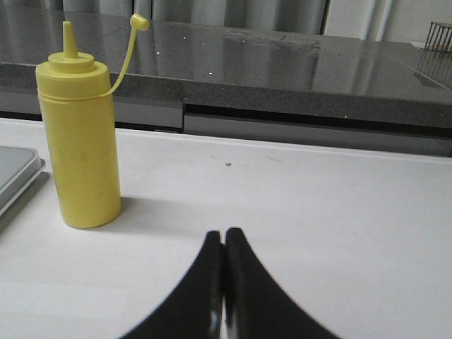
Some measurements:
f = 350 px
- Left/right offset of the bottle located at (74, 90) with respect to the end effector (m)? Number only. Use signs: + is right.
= -0.131
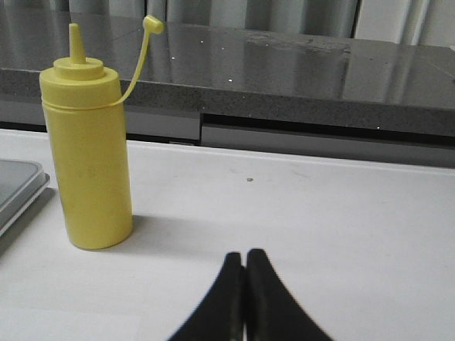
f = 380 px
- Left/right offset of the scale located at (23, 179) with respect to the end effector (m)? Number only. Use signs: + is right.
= -0.236
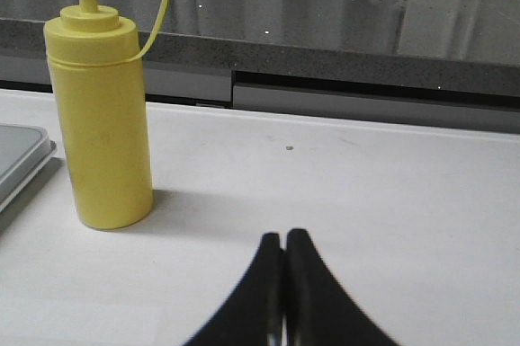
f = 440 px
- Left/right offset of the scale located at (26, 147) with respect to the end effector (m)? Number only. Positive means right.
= -0.236
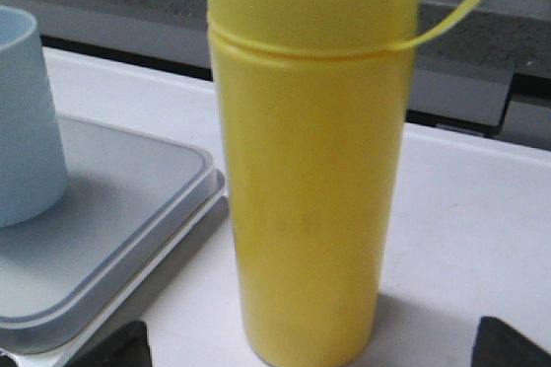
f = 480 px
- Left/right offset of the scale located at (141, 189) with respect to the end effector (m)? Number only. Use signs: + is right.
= -0.095
